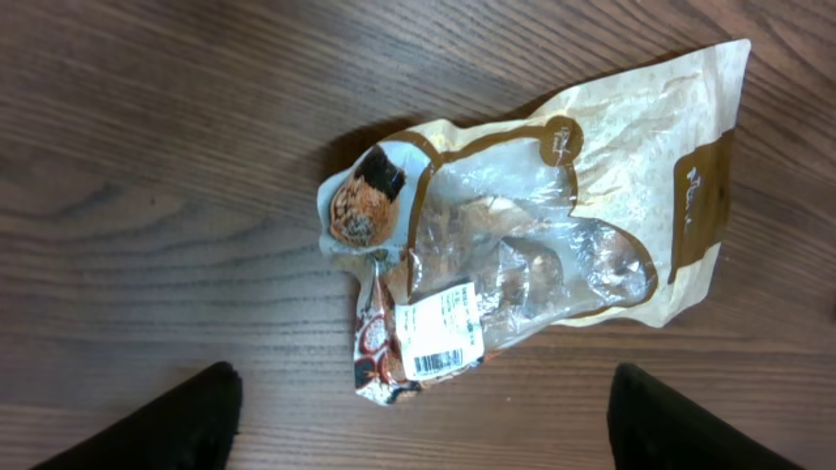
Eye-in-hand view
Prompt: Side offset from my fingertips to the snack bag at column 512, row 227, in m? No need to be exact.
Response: About 0.04 metres right, I think.

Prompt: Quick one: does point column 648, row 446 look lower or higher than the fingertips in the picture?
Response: In the picture, point column 648, row 446 appears lower than the fingertips.

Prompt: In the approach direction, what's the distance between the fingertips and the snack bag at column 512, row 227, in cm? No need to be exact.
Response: Still 11 centimetres.

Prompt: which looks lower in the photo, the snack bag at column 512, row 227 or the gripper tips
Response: The gripper tips are lower in the photo.

